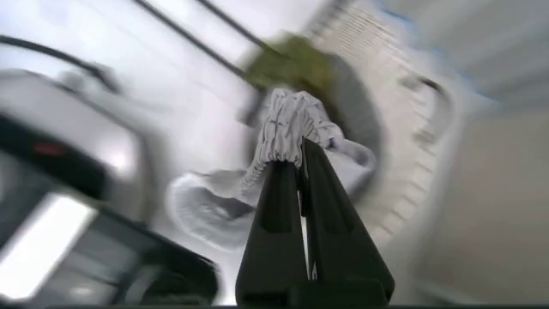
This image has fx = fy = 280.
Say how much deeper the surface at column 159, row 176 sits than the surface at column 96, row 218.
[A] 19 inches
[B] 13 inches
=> A
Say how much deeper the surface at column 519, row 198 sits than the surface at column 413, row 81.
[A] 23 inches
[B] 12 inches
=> B
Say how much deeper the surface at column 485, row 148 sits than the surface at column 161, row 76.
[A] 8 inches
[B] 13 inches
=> A
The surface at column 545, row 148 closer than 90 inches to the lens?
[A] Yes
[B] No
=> A
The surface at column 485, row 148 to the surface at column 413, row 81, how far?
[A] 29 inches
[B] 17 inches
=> A
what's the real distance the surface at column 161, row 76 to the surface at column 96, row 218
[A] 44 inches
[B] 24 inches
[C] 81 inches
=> B
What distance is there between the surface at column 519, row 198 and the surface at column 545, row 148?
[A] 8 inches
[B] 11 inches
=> A
